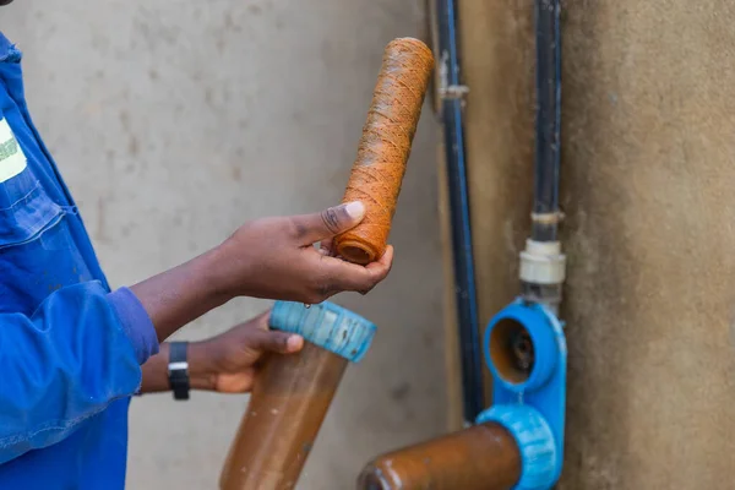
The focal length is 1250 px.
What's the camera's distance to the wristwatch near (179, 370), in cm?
It's about 151.2 centimeters away.
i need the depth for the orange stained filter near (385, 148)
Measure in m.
1.245 meters, roughly.
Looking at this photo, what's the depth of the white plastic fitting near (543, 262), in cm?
Close to 149.1 centimeters.
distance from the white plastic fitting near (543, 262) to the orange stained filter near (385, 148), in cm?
approx 33.3 centimeters
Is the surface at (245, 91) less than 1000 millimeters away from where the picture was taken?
No.
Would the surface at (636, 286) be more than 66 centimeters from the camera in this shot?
Yes.
